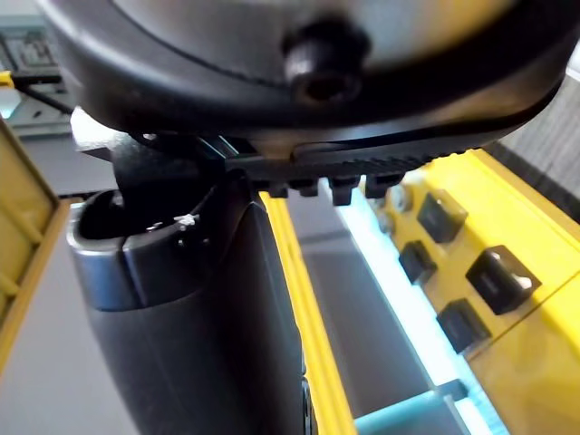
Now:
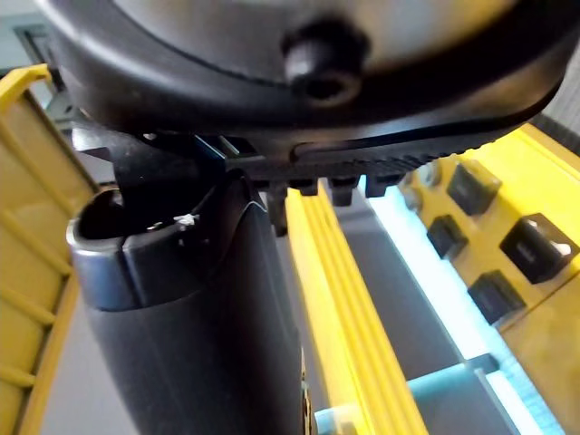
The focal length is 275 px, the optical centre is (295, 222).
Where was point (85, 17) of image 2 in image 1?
on the gripper
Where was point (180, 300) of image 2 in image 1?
on the gripper
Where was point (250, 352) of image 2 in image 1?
on the gripper
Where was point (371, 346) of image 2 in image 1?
[335, 385]
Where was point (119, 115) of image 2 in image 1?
on the gripper
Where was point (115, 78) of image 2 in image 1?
on the gripper
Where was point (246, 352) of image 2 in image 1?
on the gripper
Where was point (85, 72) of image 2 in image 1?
on the gripper
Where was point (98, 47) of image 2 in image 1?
on the gripper
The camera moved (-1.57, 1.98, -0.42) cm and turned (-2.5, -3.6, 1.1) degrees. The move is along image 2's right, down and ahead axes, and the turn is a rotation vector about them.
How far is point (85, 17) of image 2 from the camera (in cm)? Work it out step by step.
In image 1: it moves with the camera, so can't triangulate
Depth ≈ 4.6 cm
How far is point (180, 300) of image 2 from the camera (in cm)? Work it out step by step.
In image 1: it moves with the camera, so can't triangulate
Depth ≈ 5.3 cm
